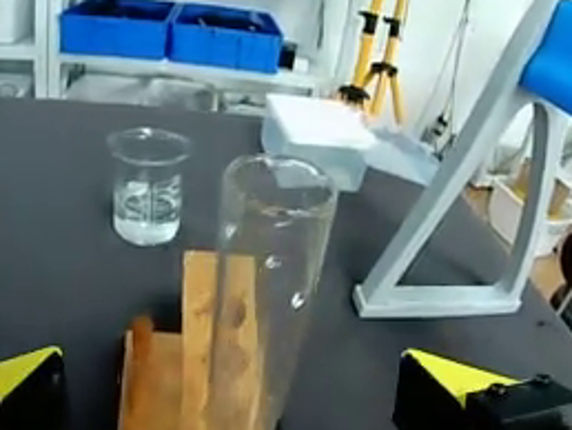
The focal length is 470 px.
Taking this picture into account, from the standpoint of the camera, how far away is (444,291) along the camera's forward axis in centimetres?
38.6

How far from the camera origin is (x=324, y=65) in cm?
204.8

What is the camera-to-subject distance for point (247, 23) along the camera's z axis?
1993mm

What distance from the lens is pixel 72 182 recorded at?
439 millimetres

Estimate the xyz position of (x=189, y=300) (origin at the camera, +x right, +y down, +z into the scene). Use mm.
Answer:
(-46, 42, 222)

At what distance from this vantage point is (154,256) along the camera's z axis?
376mm

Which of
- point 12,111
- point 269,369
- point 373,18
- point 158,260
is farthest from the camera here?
point 373,18

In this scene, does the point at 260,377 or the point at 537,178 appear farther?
the point at 537,178

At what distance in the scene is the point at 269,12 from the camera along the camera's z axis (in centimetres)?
212.6

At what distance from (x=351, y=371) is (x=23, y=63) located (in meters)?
2.077

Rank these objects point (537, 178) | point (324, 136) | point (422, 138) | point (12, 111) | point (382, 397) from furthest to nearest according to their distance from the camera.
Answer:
1. point (422, 138)
2. point (12, 111)
3. point (324, 136)
4. point (537, 178)
5. point (382, 397)

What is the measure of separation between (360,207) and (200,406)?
371 millimetres

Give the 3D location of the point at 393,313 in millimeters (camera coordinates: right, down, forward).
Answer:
(88, 79, 366)

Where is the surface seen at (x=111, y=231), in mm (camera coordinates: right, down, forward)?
(-152, 15, 389)

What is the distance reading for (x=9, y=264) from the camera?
0.321m

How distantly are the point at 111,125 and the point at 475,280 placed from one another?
474 millimetres

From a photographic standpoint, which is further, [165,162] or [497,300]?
[497,300]

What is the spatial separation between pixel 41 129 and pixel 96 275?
29.0 cm

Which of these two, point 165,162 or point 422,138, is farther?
point 422,138

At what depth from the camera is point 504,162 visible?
286.3cm

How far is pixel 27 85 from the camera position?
68.91 inches

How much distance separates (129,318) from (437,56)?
8.134 ft

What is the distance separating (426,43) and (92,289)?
95.51 inches
